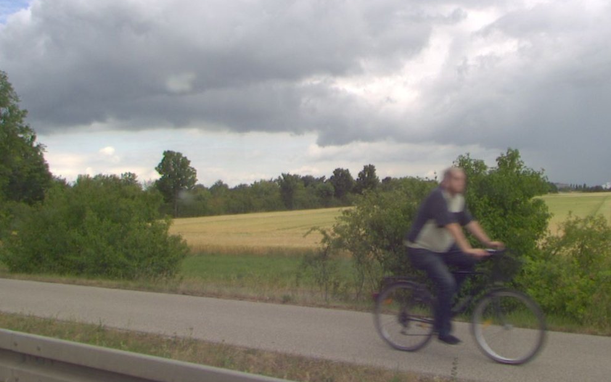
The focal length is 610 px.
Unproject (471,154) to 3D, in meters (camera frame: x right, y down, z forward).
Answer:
(2.64, -0.55, 9.53)

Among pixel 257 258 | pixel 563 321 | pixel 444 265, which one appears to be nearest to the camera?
pixel 444 265

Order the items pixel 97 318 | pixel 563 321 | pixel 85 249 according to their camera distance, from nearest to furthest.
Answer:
pixel 563 321 < pixel 97 318 < pixel 85 249

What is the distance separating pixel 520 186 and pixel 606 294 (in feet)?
6.43

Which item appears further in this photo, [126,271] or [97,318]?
[126,271]

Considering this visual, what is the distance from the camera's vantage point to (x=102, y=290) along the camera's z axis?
11.1 m

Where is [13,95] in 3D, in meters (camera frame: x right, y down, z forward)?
(-8.57, -2.70, 18.19)

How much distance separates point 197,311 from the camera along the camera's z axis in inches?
347

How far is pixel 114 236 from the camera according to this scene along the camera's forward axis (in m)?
13.9

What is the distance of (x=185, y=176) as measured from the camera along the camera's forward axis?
80649mm

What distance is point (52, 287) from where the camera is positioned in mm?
11623

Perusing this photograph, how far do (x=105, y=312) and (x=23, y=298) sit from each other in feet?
7.67

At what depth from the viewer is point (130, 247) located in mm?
13556

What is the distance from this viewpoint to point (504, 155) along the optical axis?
9.97 meters

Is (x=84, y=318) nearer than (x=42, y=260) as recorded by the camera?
Yes

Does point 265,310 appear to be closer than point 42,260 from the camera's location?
Yes

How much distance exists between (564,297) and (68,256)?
10888mm

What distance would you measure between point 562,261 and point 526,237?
3.78 ft

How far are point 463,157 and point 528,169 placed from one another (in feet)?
3.24

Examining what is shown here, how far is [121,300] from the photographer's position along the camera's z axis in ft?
32.8

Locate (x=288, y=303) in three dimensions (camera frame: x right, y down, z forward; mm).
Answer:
(-246, 1703, 9434)

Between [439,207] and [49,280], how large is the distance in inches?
371

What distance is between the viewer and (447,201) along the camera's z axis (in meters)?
6.15
